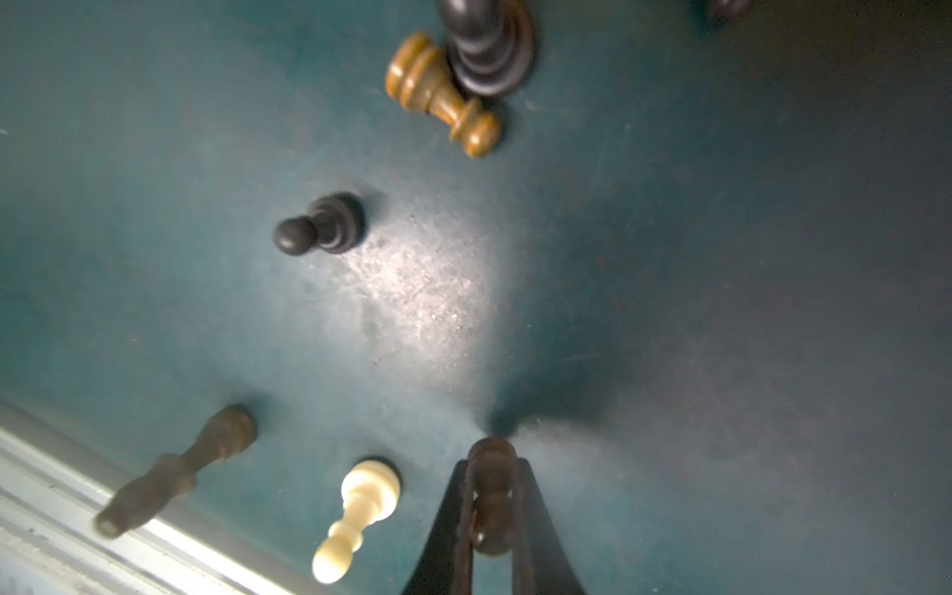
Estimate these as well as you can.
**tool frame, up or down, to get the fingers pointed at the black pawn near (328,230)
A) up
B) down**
A

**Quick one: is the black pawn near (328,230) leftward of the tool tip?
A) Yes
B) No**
A

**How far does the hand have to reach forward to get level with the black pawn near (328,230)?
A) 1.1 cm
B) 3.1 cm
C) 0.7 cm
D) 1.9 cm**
B

